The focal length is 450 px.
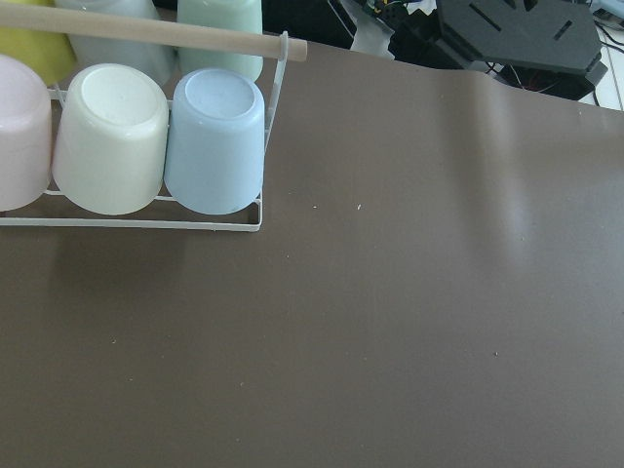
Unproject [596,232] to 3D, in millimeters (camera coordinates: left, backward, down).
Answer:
(-333, -531, -5)

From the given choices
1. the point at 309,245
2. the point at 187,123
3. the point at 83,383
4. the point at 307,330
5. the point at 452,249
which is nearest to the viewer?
the point at 187,123

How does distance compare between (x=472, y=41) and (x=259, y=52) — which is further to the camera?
(x=472, y=41)

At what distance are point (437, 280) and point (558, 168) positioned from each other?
0.765 feet

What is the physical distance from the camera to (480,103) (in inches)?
21.86

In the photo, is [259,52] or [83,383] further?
[83,383]

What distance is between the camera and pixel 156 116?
27.6cm

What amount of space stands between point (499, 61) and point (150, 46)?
43.5 centimetres

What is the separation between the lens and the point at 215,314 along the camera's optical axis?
39.6cm

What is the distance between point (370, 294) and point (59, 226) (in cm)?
28.5

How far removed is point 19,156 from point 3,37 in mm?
93

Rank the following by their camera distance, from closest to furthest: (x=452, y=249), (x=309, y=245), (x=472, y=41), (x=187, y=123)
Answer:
(x=187, y=123) → (x=309, y=245) → (x=452, y=249) → (x=472, y=41)

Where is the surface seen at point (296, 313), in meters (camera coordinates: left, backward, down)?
(0.014, -0.414, 0.070)

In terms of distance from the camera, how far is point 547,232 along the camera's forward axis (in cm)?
51.4

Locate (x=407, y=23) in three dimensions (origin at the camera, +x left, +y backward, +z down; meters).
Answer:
(-0.125, -0.599, -0.281)

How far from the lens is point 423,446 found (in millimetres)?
401

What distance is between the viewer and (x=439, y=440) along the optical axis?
15.97 inches

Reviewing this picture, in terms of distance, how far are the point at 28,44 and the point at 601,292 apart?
0.586 meters

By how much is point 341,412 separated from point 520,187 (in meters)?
0.329

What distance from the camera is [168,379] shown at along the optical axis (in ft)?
1.213

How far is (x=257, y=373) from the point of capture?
38.8cm

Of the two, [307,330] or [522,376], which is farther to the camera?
[522,376]

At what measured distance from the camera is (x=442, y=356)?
433 mm
